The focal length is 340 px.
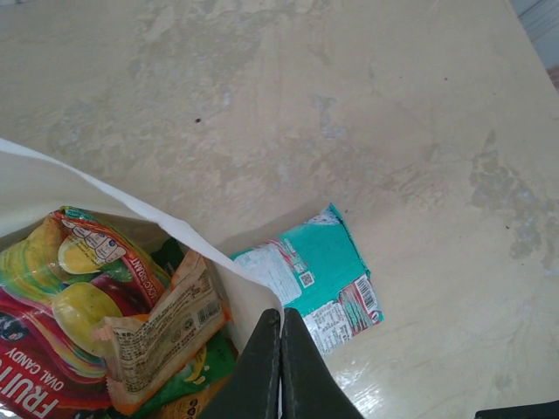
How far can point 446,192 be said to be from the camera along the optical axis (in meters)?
0.422

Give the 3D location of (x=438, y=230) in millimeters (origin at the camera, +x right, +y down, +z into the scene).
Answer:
(196, 28, 408)

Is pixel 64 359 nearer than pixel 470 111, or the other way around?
pixel 64 359

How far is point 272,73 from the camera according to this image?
1.276 feet

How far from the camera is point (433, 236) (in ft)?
1.328

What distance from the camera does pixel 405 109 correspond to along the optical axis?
1.405ft

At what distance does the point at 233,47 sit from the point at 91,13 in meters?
0.148

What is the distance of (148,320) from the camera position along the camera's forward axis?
0.573 ft

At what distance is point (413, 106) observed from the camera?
0.432m

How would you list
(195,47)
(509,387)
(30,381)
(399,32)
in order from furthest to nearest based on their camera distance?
(399,32) → (509,387) → (195,47) → (30,381)

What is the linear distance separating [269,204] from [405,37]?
0.302 meters

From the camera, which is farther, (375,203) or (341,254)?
(375,203)

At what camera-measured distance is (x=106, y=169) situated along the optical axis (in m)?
0.324

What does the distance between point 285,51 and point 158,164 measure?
200 mm

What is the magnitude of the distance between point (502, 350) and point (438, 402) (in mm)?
107

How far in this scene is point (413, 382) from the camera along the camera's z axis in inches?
14.38

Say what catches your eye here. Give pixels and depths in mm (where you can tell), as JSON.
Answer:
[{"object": "green packet", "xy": [196, 371]}, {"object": "teal packet", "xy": [319, 275], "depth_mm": 322}, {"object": "orange packet", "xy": [162, 327]}, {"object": "red packet", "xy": [35, 349], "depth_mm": 168}]

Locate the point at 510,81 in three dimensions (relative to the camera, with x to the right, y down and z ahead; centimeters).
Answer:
(33.8, -18.1, 48.6)
